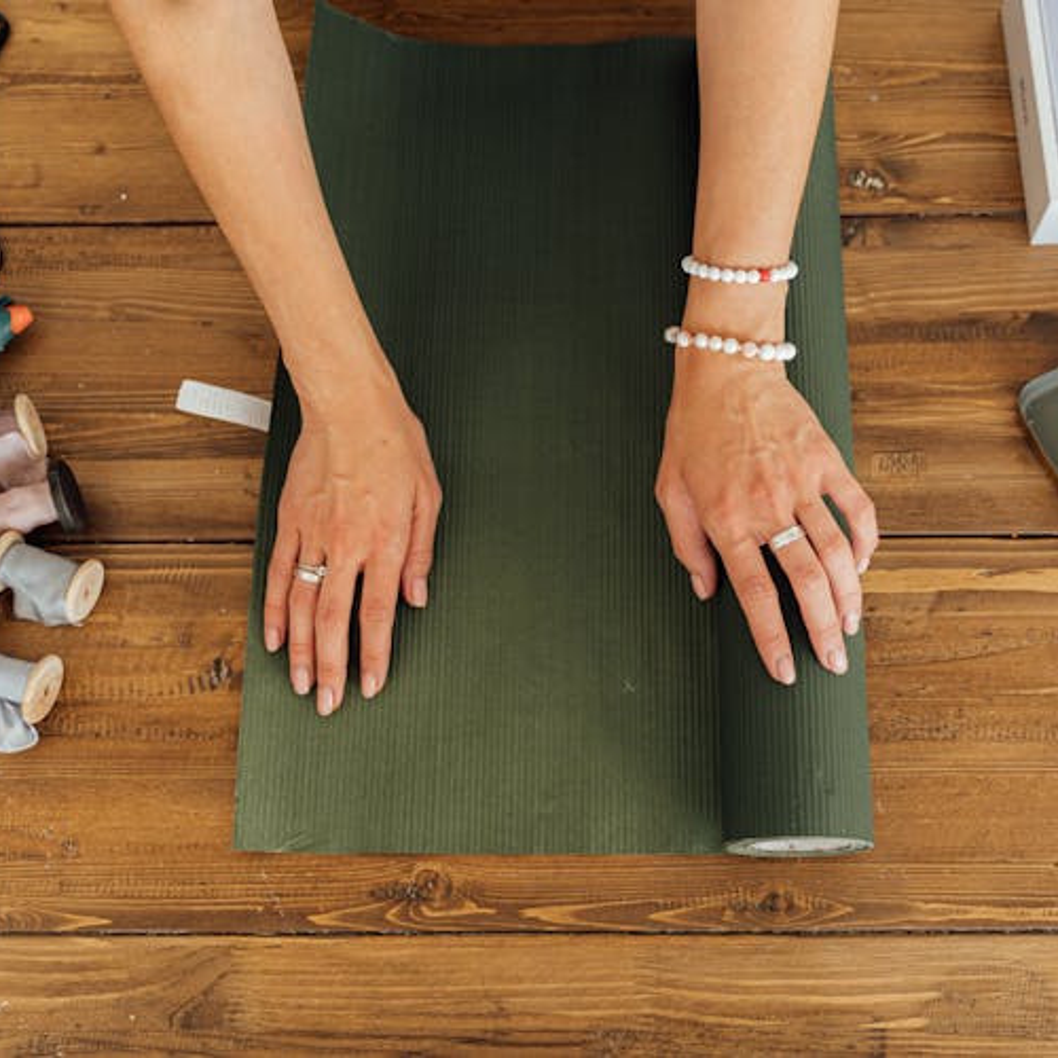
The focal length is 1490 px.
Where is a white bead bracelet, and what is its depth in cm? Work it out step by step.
Location: (731, 345)
Opposite edges: (665, 337), (796, 354)
Size in pixels = √((796 − 665)² + (354 − 337)²) = 132 px
True size ≈ 6.4 cm
Depth = focal length × true size ÷ size in pixels = 1490 × 6.4 ÷ 132 = 72.2 cm
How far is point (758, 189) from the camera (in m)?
0.706
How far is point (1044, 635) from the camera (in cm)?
77.4
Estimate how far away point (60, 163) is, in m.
0.865
